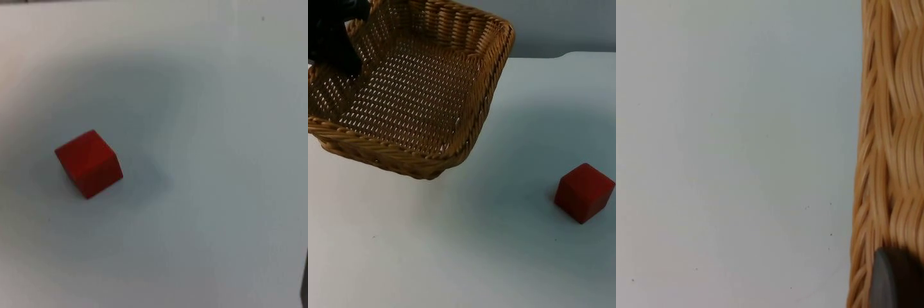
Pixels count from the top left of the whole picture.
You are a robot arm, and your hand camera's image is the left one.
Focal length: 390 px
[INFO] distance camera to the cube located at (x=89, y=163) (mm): 416
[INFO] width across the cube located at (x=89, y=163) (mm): 55
